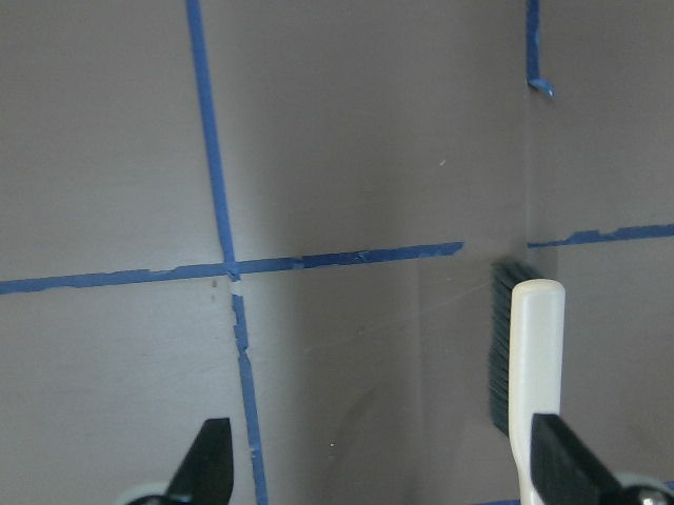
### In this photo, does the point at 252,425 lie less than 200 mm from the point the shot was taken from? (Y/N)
N

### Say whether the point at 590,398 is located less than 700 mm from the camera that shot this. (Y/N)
Y

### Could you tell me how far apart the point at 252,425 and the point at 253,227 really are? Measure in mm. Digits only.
168

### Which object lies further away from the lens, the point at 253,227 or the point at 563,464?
point at 253,227

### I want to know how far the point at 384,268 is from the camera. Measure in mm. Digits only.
394

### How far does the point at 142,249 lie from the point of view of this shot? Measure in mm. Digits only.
377

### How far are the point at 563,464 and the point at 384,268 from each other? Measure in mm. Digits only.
276

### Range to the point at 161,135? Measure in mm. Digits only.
359

